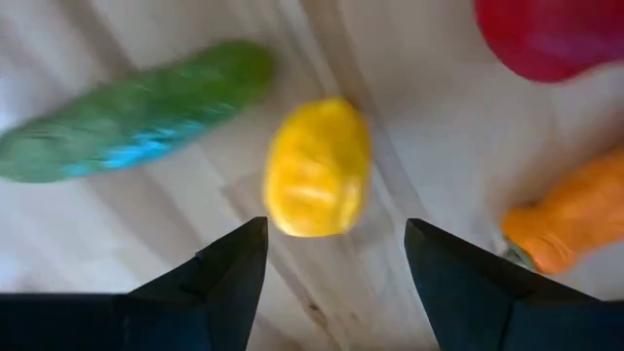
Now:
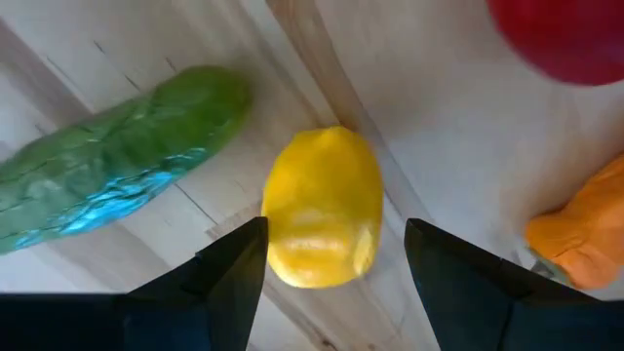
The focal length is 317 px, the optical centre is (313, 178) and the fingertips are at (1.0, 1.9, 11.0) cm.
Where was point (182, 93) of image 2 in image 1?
[216, 61]
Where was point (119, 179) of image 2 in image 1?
[159, 124]
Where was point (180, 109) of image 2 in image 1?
[213, 73]
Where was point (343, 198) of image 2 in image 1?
[337, 157]
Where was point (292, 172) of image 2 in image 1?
[297, 135]
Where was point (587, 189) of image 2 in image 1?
[561, 186]
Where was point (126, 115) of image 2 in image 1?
[170, 71]
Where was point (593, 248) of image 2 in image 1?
[556, 237]
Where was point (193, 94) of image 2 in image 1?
[224, 62]
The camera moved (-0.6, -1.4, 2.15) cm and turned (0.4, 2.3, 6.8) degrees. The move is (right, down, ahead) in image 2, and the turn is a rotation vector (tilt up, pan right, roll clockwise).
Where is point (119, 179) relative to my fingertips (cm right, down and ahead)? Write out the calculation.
Same point in image 1: (159, 124)
Lens distortion: small
Without the rotation = (159, 124) rotated by (-0.4, -2.3, -6.8) degrees = (138, 145)
Shift in y = 145 - 179 = -34 px
Pixels from centre = 145 - 178 = -33 px
Depth = (focal length · move down - pixels from centre · move ahead) / shift = (317 · (-1.4) - (-33) · 2.15) / (-34) = (-443.8 - (-70.95)) / (-34) = -372.85 / (-34) = 11.0 cm
Right of the camera = (x - centre x) · depth / focal length = (119 - 313) · 11.0 / 317 = -6.7 cm
Down from the camera = (y - centre y) · depth / focal length = (179 - 178) · 11.0 / 317 = 0.0 cm
Offset = (right, down, depth) - fingertips = (-6.7, 0.0, 11.0) - (1.0, 1.9, 11.0) = (-7.7, -1.9, 0.0) cm
Would the fingertips close on that exact spot? no
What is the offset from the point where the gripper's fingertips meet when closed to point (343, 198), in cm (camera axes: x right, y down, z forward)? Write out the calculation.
Same point in image 1: (337, 157)
Lens distortion: small
Without the rotation = (337, 157) rotated by (-0.4, -2.3, -6.8) degrees = (322, 157)
Shift in y = 157 - 198 = -41 px
Pixels from centre = 157 - 178 = -21 px
Depth = (focal length · move down - pixels from centre · move ahead) / shift = (317 · (-1.4) - (-21) · 2.15) / (-41) = (-443.8 - (-45.15)) / (-41) = -398.65 / (-41) = 9.7 cm
Right of the camera = (x - centre x) · depth / focal length = (343 - 313) · 9.7 / 317 = 0.9 cm
Down from the camera = (y - centre y) · depth / focal length = (198 - 178) · 9.7 / 317 = 0.6 cm
Offset = (right, down, depth) - fingertips = (0.9, 0.6, 9.7) - (1.0, 1.9, 11.0) = (-0.1, -1.3, -1.3) cm
Would the fingertips close on that exact spot? maybe
